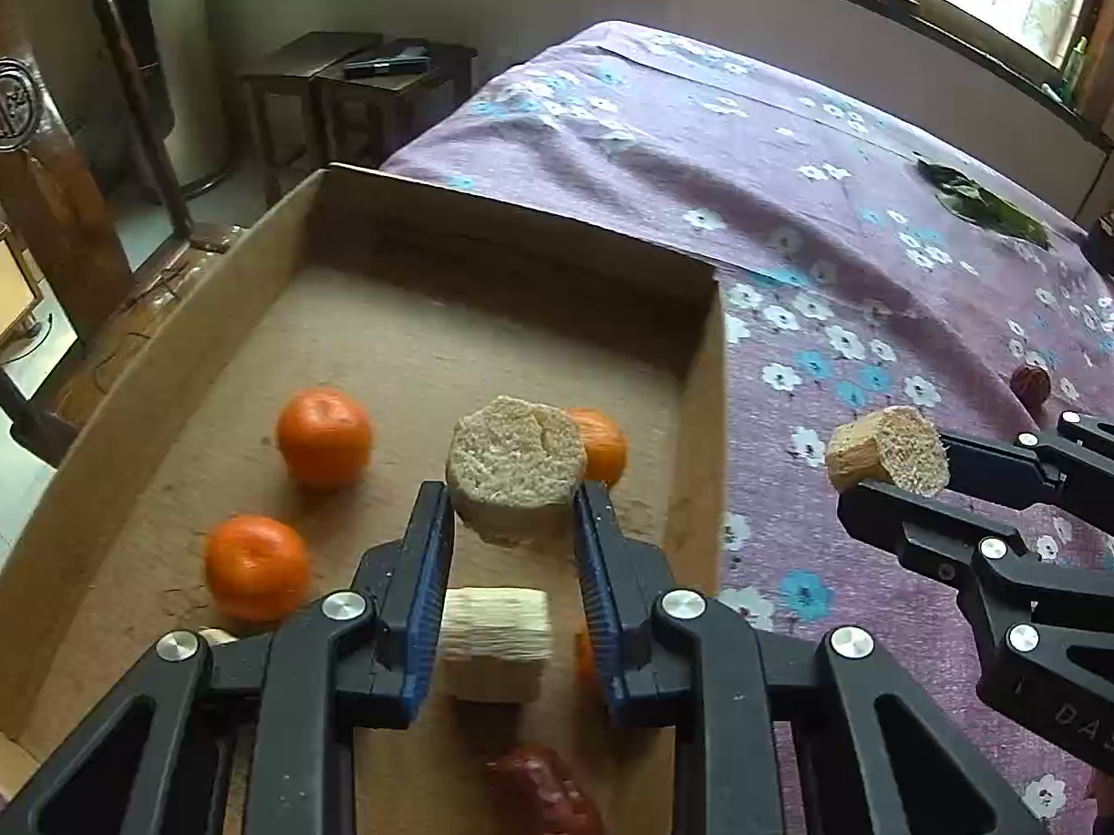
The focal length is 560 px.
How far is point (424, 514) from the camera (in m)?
0.10
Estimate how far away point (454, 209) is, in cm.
26.6
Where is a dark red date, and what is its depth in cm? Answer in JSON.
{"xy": [552, 812], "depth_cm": 11.0}
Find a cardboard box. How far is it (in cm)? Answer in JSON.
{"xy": [431, 302], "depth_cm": 25.9}
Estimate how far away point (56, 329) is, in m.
1.21
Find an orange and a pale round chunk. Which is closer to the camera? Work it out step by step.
Orange: at (324, 429), depth ≈ 17.6 cm
Pale round chunk: at (517, 458), depth ≈ 10.7 cm
Comparison: 10.7 < 17.6
Closer to the camera: pale round chunk
